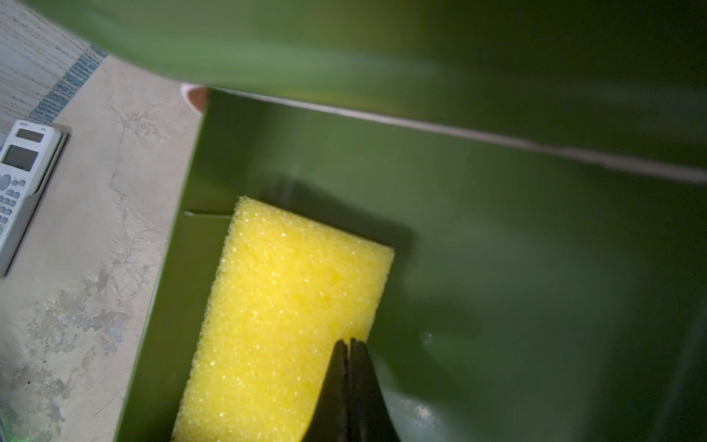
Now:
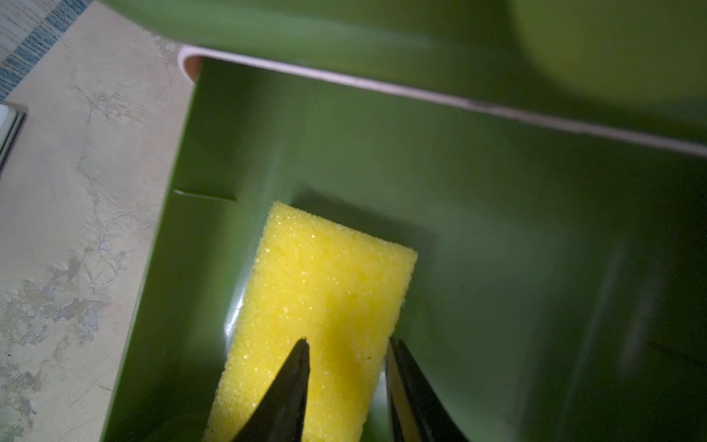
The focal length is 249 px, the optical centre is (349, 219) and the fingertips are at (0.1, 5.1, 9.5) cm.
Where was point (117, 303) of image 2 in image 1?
[139, 316]
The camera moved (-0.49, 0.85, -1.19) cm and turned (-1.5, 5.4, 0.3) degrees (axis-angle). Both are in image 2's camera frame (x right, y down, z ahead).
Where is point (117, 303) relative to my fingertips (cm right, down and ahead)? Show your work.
Match in image 1: (139, 316)
Lens distortion: small
Corrected for the turn = (139, 316) rotated by (1.5, -5.4, -0.3) degrees = (98, 318)
Parallax in x = 98 - 117 = -19 px
Pixels from centre = 98 - 349 = -251 px
Depth = (focal length * move right - pixels from centre * move ahead) / parallax = (249 * (-0.49) - (-251) * (-1.19)) / (-19) = (-122.01 - 298.69) / (-19) = -420.7 / (-19) = 22.1 cm
Right of the camera: about -20.6 cm
Down from the camera: about 7.1 cm
From the fingertips = (right, down, depth) - fingertips = (-20.6, 7.1, 22.1) - (0.1, 5.1, 9.5) = (-20.7, 2.0, 12.6) cm
Would the fingertips close on that exact spot? no
